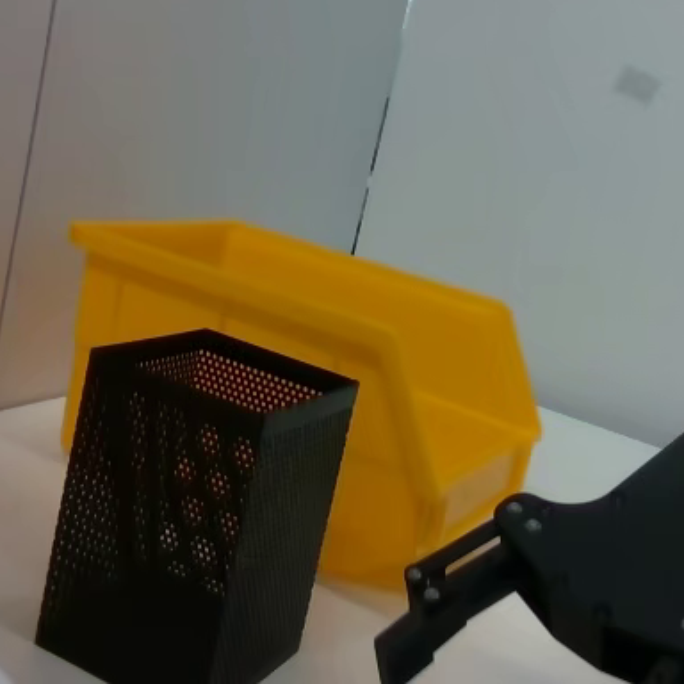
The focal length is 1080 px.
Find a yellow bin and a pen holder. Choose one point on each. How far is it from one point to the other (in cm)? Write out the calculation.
Yellow bin: at (326, 346), depth ≈ 46.7 cm
Pen holder: at (191, 506), depth ≈ 35.3 cm
Gap across the image ≈ 6.0 cm
Depth gap = 46.7 − 35.3 = 11.4 cm
Distance = √(gap across the image² + depth gap²) = √(6.0² + 11.4²) = 12.9 cm
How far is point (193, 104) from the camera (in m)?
0.670
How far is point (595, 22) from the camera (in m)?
0.823
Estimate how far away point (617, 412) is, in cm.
84.9
